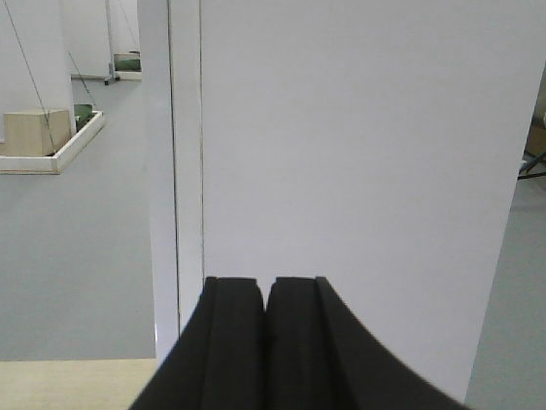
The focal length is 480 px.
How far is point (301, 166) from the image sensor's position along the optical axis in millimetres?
579

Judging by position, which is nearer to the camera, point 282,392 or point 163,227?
point 282,392

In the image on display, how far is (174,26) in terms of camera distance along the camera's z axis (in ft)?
1.625

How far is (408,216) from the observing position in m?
0.609

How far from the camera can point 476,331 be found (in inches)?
26.62

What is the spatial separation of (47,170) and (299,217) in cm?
243.7

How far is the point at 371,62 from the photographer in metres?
0.534

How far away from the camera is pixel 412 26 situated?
0.520 meters

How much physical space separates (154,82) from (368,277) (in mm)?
363

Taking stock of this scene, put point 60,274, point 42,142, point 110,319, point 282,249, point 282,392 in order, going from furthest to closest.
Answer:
point 42,142 → point 60,274 → point 110,319 → point 282,249 → point 282,392

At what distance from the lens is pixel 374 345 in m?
0.085

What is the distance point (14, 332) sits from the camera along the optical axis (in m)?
1.480

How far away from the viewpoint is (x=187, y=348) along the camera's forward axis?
0.278ft

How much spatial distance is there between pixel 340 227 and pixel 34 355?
1164 millimetres

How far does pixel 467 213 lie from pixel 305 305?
0.564m

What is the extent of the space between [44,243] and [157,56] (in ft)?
5.616

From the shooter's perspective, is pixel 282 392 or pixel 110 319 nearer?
pixel 282 392

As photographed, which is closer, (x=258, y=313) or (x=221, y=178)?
(x=258, y=313)

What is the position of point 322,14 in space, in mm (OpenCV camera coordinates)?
(52, -205, 512)

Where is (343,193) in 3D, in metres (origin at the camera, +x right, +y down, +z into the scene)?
(0.086, -0.014, 0.595)

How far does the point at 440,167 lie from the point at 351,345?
540 mm

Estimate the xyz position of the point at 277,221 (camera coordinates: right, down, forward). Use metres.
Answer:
(0.005, 0.019, 0.604)

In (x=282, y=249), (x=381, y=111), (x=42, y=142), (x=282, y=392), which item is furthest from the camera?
(x=42, y=142)
